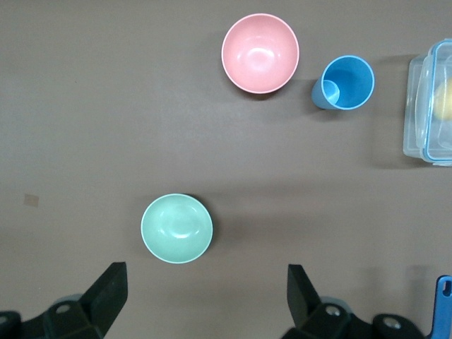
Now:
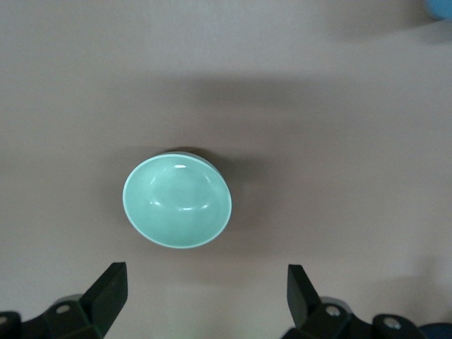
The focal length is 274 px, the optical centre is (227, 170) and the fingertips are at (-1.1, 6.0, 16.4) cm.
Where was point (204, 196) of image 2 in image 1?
[196, 226]
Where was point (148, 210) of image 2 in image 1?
[157, 236]
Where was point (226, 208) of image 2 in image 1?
[209, 234]
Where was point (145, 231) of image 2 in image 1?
[154, 251]
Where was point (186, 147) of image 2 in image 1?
[185, 193]
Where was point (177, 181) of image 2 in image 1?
[178, 216]
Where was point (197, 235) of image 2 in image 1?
[190, 253]
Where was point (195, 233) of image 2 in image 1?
[189, 252]
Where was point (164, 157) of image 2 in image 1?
[170, 196]
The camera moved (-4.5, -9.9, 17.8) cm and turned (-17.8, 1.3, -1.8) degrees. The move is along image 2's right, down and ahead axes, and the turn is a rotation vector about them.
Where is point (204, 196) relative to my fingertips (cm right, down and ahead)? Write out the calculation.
Same point in image 1: (196, 226)
Lens distortion: small
Without the rotation = (196, 226) rotated by (17.8, -1.3, 1.8) degrees = (190, 139)
Parallax in y = 139 - 196 = -57 px
Pixels from centre = 139 - 170 = -31 px
Depth = (focal length · move down - pixels from centre · move ahead) / parallax = (274 · (-9.9) - (-31) · 17.8) / (-57) = (-2712.6 - (-551.8)) / (-57) = -2160.8 / (-57) = 37.9 cm
Right of the camera = (x - centre x) · depth / focal length = (204 - 227) · 37.9 / 274 = -3.2 cm
Down from the camera = (y - centre y) · depth / focal length = (196 - 170) · 37.9 / 274 = 3.6 cm
Offset = (right, down, depth) - fingertips = (-3.2, 3.6, 37.9) - (-1.1, 6.0, 16.4) = (-2.1, -2.4, 21.5) cm
Would the fingertips close on that exact spot? no
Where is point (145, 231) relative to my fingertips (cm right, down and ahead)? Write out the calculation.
Same point in image 1: (154, 251)
Lens distortion: small
Without the rotation = (154, 251) rotated by (17.8, -1.3, 1.8) degrees = (149, 162)
Parallax in y = 162 - 231 = -69 px
Pixels from centre = 162 - 170 = -8 px
Depth = (focal length · move down - pixels from centre · move ahead) / parallax = (274 · (-9.9) - (-8) · 17.8) / (-69) = (-2712.6 - (-142.4)) / (-69) = -2570.2 / (-69) = 37.2 cm
Right of the camera ≈ -11.3 cm
Down from the camera ≈ 8.3 cm
Offset = (right, down, depth) - fingertips = (-11.3, 8.3, 37.2) - (-1.1, 6.0, 16.4) = (-10.2, 2.3, 20.8) cm
Would the fingertips close on that exact spot? no
